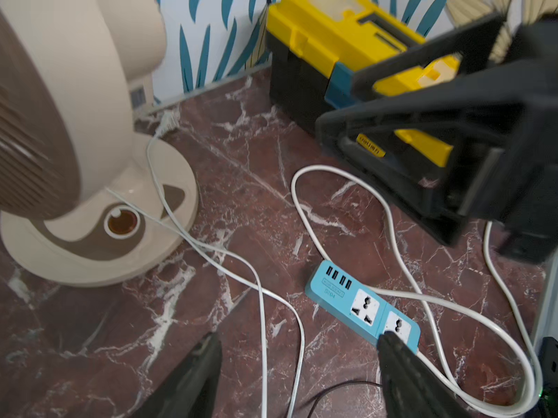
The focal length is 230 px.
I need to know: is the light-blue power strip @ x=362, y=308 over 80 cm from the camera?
nope
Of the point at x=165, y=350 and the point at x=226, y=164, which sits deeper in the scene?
the point at x=226, y=164
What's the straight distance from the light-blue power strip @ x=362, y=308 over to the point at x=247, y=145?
31.8 cm
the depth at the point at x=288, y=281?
33.8 cm
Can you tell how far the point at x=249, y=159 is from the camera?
42.6 cm
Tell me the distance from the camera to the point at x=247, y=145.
43.9 cm
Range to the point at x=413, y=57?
13.5 cm
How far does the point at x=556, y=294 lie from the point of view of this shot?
39.2 cm
